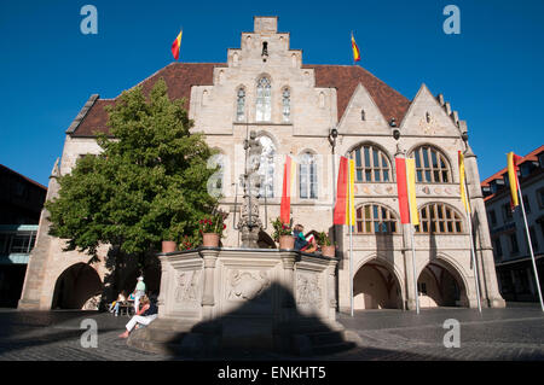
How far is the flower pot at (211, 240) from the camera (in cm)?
681.2
